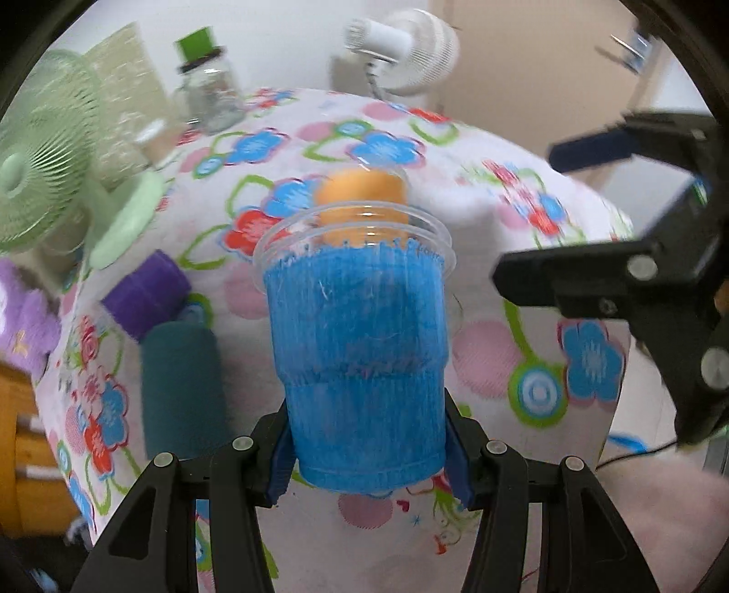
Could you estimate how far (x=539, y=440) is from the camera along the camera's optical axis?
162 millimetres

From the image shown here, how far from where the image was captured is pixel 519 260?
0.068m

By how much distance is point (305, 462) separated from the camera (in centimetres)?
7.5

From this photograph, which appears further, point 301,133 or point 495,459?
point 301,133

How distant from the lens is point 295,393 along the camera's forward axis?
7.7 cm

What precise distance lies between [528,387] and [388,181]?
17.6 centimetres

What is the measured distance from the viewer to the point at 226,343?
20.2cm

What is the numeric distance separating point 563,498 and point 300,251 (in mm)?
100

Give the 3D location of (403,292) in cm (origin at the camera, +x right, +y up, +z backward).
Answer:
(1.0, 0.7, -7.5)

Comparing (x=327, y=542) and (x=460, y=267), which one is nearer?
(x=327, y=542)

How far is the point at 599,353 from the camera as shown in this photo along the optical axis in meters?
0.179

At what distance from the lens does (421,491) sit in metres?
0.158

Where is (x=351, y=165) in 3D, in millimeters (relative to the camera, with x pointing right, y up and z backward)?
(-16, 158, -262)

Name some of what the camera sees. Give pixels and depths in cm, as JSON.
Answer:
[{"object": "dark teal cup", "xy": [180, 383], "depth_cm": 14.5}, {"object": "blue cup", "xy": [359, 356], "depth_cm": 7.1}]

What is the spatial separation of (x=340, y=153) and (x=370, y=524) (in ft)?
1.131

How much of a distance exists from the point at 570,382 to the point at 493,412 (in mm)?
74

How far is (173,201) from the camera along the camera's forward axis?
27.2cm

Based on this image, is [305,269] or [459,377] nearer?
[305,269]
